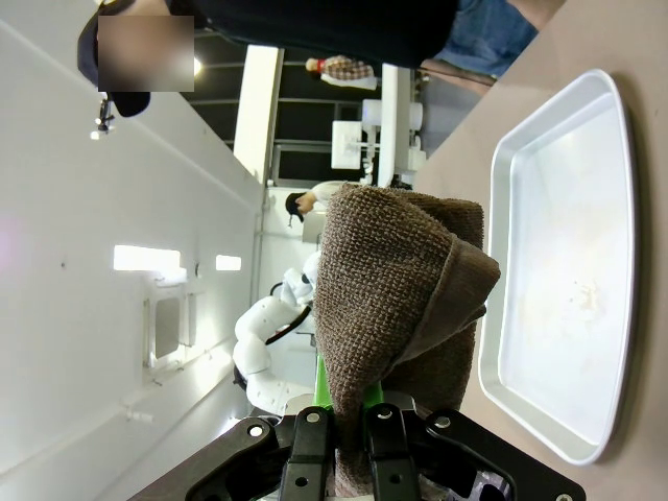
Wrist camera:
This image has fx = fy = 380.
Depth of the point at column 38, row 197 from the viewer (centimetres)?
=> 157 centimetres from the camera.
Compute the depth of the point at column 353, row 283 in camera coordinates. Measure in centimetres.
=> Approximately 11 centimetres.
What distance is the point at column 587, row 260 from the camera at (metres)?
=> Estimated at 0.32 metres.
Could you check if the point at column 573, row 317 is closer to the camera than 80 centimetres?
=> Yes
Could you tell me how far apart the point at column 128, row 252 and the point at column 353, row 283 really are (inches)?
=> I'd say 112 inches.
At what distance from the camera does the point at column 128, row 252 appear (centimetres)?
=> About 253 centimetres from the camera.
